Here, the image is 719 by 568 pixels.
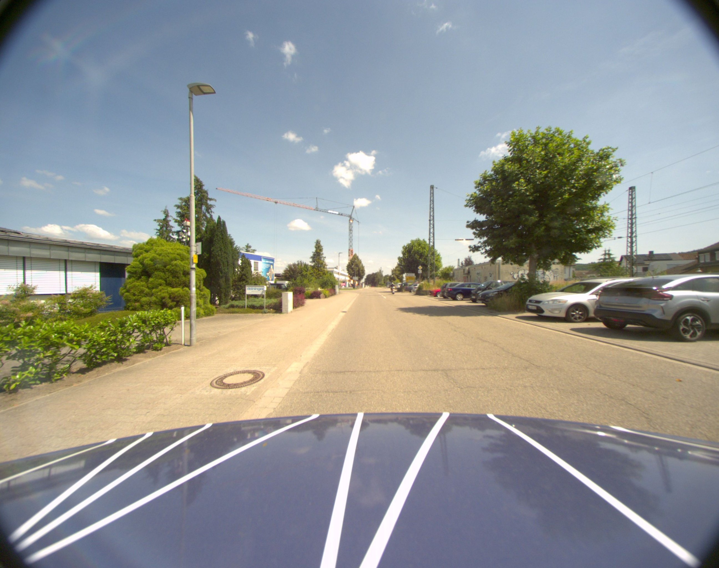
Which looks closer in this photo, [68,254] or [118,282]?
[68,254]

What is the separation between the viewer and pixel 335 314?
13243 millimetres

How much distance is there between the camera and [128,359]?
16.9 ft

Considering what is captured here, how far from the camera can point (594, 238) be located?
1077 centimetres

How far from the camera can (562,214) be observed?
10.8 metres

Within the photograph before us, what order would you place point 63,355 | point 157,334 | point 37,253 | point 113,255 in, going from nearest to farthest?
point 63,355 < point 157,334 < point 37,253 < point 113,255

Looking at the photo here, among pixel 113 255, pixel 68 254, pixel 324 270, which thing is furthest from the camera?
pixel 324 270

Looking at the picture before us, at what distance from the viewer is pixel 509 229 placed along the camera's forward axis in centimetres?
1203

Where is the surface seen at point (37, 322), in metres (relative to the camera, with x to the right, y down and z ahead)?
(-9.85, 1.09, 7.69)

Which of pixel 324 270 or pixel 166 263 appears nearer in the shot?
pixel 166 263

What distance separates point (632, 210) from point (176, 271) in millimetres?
43481

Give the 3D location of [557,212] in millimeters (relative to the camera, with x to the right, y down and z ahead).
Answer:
(8405, -3185, 10788)

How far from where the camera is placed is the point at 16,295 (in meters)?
8.54

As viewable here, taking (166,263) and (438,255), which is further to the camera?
(438,255)

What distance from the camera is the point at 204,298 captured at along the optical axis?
41.4 feet

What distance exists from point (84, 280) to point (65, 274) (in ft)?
2.12

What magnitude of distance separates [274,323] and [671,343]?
11931 mm

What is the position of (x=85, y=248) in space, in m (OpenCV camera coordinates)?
(-12.27, -1.72, 11.27)

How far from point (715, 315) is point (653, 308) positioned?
120 centimetres

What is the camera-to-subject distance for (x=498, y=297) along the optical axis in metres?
13.1

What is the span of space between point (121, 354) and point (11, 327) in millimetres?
6097

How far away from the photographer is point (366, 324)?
33.3ft

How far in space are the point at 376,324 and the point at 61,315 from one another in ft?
37.4
